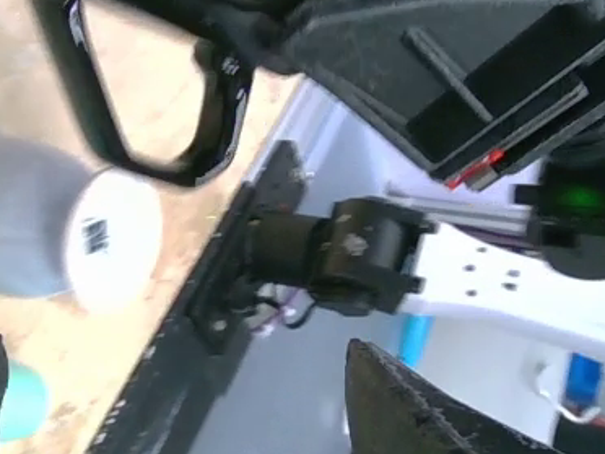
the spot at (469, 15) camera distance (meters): 0.178
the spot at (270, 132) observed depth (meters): 0.630
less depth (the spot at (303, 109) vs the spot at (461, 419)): spot at (461, 419)
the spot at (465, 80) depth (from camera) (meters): 0.198
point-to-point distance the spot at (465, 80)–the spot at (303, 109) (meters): 0.481
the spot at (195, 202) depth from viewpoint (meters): 0.531
